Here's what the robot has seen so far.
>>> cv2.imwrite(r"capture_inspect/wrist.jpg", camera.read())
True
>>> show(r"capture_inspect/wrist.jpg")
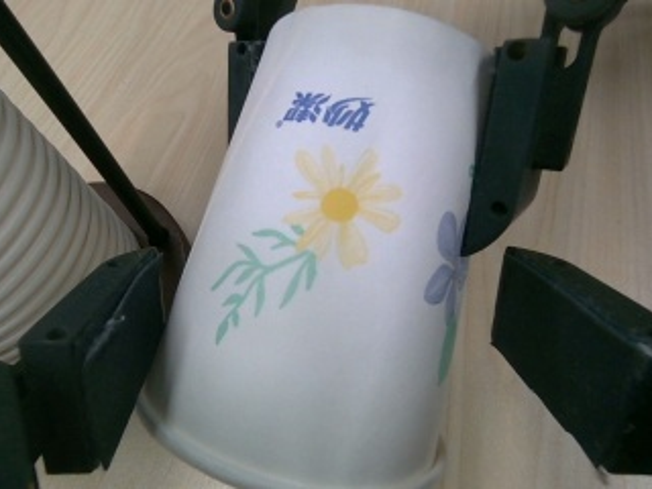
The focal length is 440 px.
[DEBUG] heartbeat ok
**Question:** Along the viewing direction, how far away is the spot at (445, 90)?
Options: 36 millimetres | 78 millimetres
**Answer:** 78 millimetres

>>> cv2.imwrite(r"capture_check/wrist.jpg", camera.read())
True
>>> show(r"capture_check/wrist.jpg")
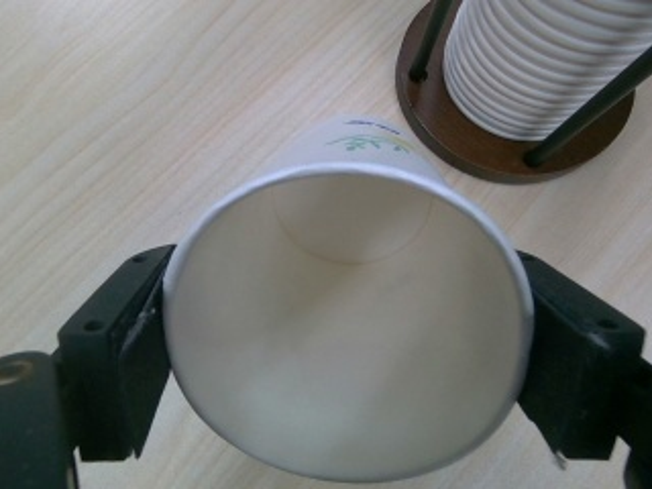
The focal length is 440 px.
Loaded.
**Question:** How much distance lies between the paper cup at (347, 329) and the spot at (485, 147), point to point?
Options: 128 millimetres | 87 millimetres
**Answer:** 128 millimetres

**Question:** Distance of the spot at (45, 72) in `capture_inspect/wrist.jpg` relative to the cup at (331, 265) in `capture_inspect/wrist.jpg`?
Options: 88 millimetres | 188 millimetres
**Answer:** 88 millimetres

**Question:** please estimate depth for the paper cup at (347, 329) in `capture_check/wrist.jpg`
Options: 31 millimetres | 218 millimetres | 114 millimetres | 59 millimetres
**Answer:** 114 millimetres

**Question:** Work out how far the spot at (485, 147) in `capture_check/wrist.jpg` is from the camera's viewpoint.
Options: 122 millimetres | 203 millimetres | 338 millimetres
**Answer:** 203 millimetres

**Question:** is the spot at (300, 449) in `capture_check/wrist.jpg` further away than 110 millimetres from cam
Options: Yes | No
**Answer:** No

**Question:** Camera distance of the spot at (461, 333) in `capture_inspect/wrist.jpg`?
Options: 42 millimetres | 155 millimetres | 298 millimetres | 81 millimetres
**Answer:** 155 millimetres

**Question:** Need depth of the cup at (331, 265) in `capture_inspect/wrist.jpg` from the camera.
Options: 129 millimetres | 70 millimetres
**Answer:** 70 millimetres

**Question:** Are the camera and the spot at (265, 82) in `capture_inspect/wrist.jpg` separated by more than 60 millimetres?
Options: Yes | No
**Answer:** Yes

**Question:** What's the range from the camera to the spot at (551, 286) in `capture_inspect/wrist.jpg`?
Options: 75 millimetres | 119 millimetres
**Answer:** 75 millimetres

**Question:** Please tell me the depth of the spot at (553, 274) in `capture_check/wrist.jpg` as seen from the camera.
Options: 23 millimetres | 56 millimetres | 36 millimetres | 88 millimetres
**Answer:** 88 millimetres

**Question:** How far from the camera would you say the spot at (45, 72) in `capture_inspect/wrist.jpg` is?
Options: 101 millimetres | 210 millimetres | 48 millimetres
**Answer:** 101 millimetres

